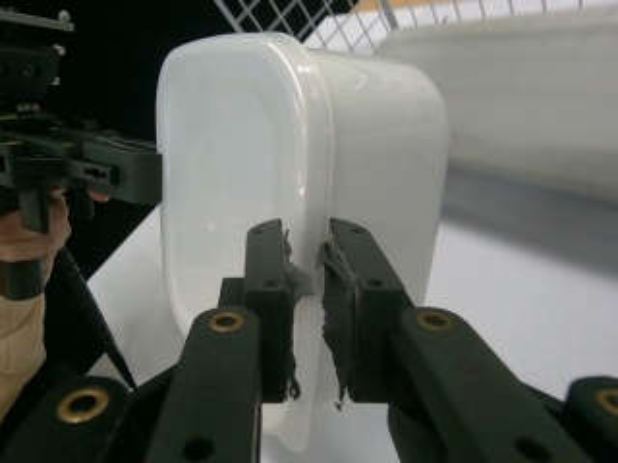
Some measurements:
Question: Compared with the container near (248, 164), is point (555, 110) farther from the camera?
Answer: yes

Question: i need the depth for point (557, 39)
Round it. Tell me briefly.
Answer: Maybe 31 centimeters.

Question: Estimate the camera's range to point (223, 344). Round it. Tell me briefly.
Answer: Close to 6 centimeters.

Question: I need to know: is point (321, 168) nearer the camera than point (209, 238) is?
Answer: yes

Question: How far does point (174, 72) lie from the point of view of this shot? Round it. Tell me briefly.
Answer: Close to 17 centimeters.

